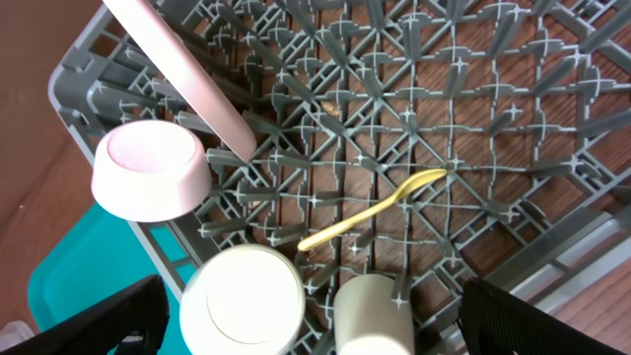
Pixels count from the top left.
The side of the gripper that the spoon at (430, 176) is on is the right.
The estimated depth of the spoon from the camera is 307 mm.
To be level with the cup at (152, 178), the gripper must still advance 199 mm.
